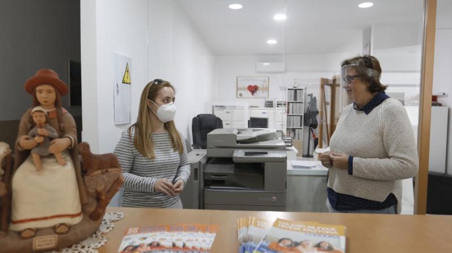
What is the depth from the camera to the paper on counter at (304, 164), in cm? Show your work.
Opposite edges: (291, 164), (317, 164)
Physical size across the line of sight: about 22.7 cm
Size in the image = 317 - 291 = 26 px
Focal length: about 300 px
Depth = focal length * physical size / size in the image = 300 * 22.7 / 26 = 261.9 cm
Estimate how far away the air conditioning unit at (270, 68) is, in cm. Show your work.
Opposite edges: (255, 67), (285, 67)
Physical size across the line of sight: about 35.0 cm
Size in the image = 285 - 255 = 30 px
Depth = focal length * physical size / size in the image = 300 * 35.0 / 30 = 350.0 cm
